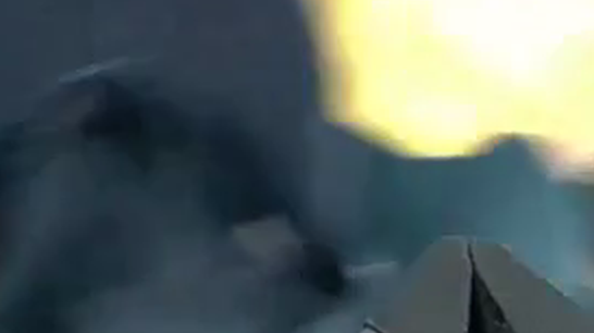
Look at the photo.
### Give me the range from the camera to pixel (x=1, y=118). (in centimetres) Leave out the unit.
31.1

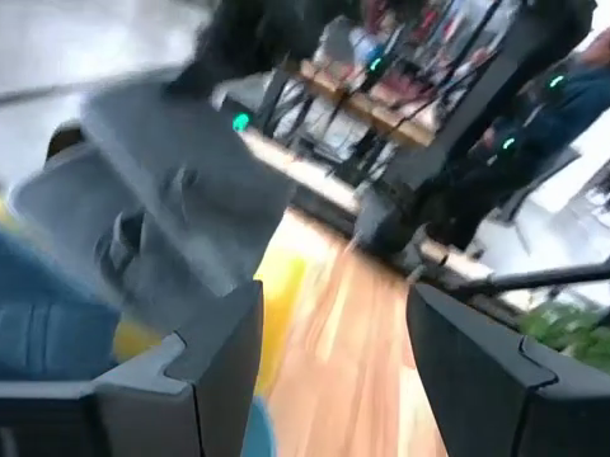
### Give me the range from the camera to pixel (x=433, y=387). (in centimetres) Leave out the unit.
9.0

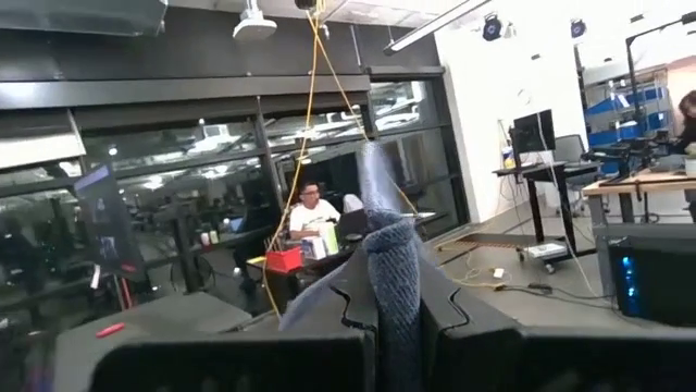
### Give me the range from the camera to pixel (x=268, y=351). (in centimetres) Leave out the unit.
3.5

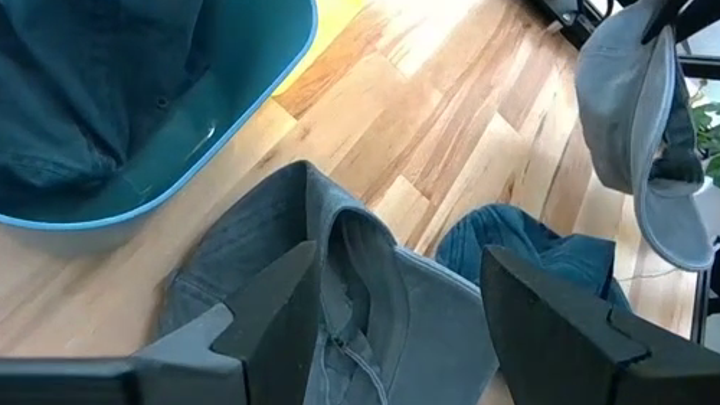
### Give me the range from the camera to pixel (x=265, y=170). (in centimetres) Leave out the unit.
33.0

